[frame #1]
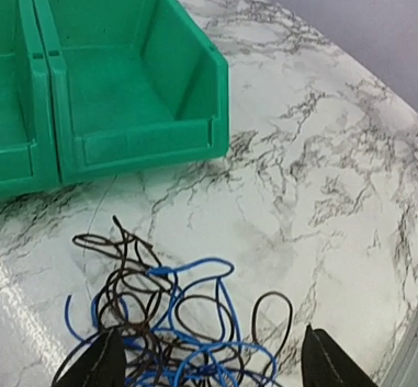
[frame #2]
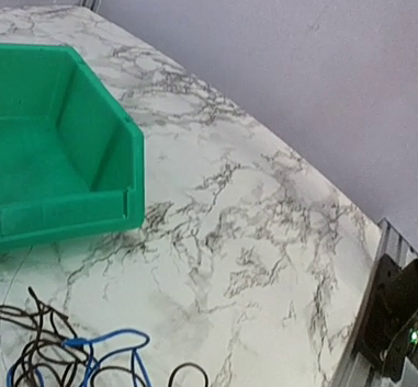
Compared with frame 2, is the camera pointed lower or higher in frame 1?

lower

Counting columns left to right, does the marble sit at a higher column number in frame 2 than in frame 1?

no

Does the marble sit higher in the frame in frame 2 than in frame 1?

no

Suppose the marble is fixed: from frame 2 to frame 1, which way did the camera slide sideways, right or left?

left

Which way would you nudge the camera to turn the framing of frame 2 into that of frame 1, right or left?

left

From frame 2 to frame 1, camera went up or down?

down

